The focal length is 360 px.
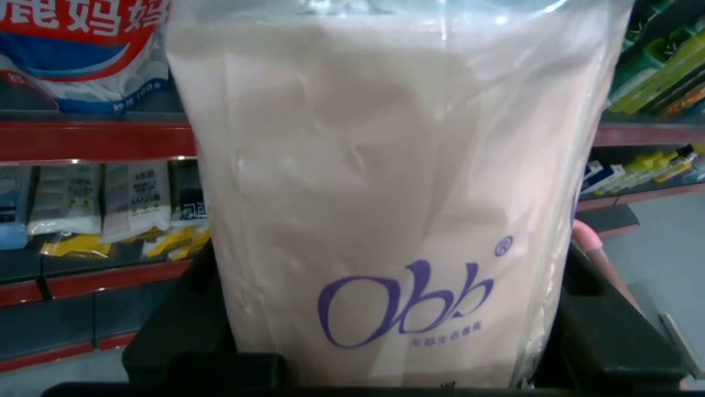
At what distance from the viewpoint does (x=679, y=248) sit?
2.052m

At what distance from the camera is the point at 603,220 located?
1685mm

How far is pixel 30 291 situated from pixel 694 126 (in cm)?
137.5

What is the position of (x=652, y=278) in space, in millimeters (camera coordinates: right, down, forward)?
(1563, 403, 1847)

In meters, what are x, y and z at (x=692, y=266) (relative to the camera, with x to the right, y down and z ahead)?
(1.944, 0.375, 2.035)

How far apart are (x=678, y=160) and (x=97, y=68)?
5.376 ft

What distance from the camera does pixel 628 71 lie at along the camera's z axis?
628mm

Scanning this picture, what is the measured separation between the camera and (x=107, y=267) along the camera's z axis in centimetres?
64.2

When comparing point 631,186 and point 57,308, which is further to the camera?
point 631,186

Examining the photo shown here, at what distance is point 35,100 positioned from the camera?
0.311 metres

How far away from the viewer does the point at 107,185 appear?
667mm

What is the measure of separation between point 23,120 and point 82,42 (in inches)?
3.76

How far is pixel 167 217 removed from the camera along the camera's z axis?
63.4 cm

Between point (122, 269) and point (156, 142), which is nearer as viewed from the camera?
point (156, 142)

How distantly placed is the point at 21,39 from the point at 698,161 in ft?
6.394

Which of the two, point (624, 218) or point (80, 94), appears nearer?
point (80, 94)

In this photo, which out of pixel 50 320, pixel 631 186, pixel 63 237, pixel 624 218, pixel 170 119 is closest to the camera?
pixel 170 119

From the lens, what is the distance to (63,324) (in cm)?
88.4

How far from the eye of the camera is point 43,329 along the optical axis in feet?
2.846

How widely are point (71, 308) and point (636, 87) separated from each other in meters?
1.321

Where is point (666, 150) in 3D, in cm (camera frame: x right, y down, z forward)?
(101.6, -15.6, 114.5)

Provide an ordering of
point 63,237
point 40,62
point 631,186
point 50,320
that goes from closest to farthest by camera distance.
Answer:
1. point 40,62
2. point 63,237
3. point 50,320
4. point 631,186

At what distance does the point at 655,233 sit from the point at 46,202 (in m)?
2.644
